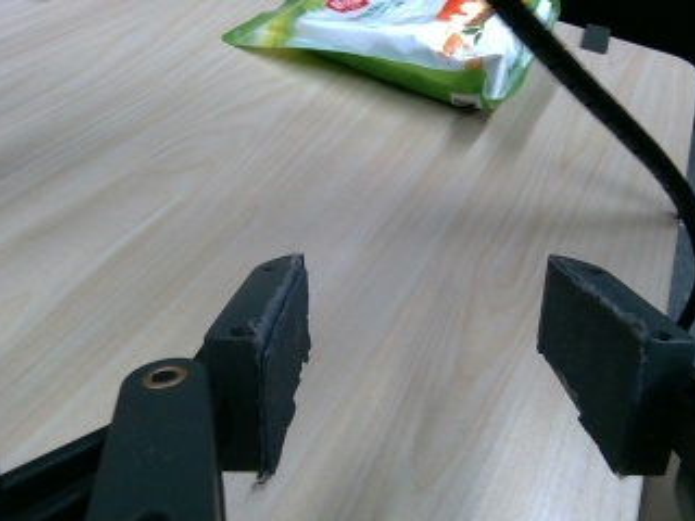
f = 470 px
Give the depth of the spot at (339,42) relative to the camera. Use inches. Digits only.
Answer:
11.7
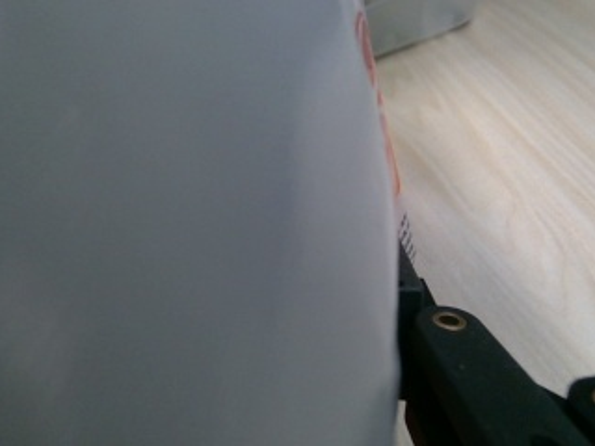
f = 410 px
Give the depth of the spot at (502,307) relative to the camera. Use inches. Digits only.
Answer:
7.7
